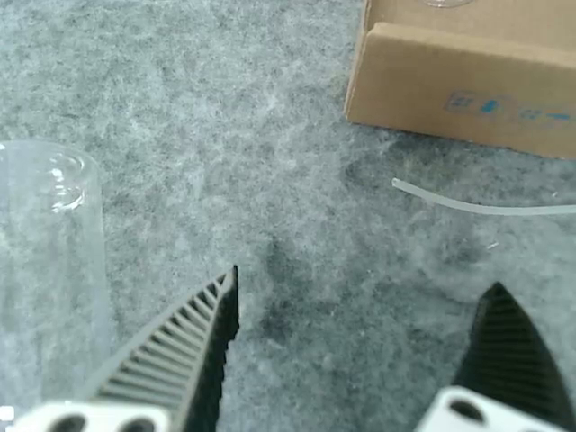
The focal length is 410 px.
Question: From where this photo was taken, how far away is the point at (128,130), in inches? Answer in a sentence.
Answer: The point at (128,130) sits 6.4 inches from the camera.

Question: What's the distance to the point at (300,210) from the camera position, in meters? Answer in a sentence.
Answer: The estimated depth of the point at (300,210) from the camera is 0.150 meters.

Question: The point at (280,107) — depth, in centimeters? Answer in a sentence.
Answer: From where the picture was taken, the point at (280,107) is about 15.9 centimeters away.

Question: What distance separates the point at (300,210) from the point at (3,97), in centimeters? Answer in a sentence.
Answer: The point at (300,210) and the point at (3,97) are 13.3 centimeters apart.

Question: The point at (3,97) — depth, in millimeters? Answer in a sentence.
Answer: The camera is separated from the point at (3,97) by 169 millimeters.

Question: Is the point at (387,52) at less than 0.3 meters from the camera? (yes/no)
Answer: Yes.

